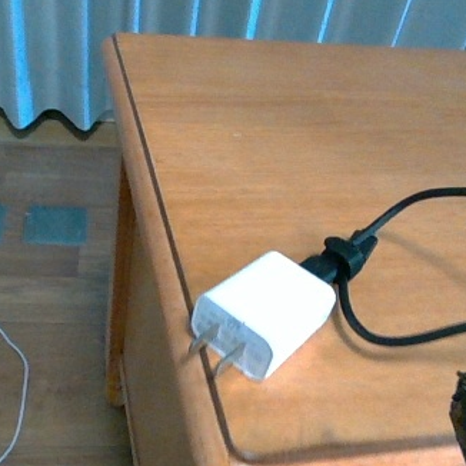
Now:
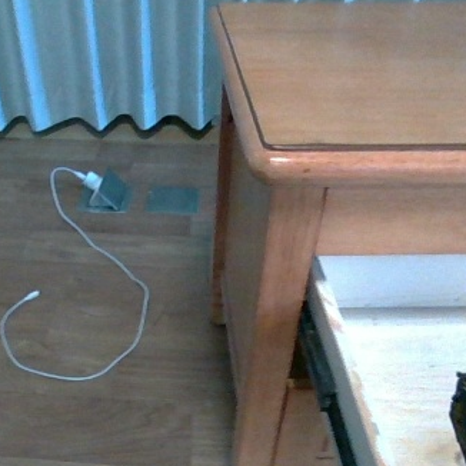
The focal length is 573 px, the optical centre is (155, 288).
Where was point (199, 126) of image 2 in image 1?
[85, 126]
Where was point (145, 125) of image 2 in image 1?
[19, 123]
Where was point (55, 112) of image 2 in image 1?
out of view
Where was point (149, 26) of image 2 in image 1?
[20, 6]
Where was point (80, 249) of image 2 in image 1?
out of view
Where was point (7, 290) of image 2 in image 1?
out of view
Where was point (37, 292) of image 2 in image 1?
out of view
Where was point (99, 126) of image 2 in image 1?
out of view
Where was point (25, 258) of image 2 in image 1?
out of view
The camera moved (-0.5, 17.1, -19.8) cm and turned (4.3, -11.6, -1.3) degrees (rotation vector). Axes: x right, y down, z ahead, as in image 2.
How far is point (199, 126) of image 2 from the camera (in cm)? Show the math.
In image 1: (85, 126)
Lens distortion: small
Without the rotation = (85, 126) rotated by (-4.3, 11.6, 1.3) degrees = (205, 172)
Shift in y = 172 - 126 = 46 px
Pixels from centre = 172 - 288 = -116 px
Depth = (focal length * move down - pixels from centre * move ahead) / shift = (573 * 17.1 - (-116) * (-19.8)) / 46 = (9798.3 - 2296.8) / 46 = 7501.5 / 46 = 163.1 cm
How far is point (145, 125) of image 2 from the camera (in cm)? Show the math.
In image 1: (19, 123)
Lens distortion: small
Without the rotation = (19, 123) rotated by (-4.3, 11.6, 1.3) degrees = (142, 171)
Shift in y = 171 - 125 = 46 px
Pixels from centre = 171 - 288 = -117 px
Depth = (focal length * move down - pixels from centre * move ahead) / shift = (573 * 17.1 - (-117) * (-19.8)) / 46 = (9798.3 - 2316.6) / 46 = 7481.7 / 46 = 162.6 cm
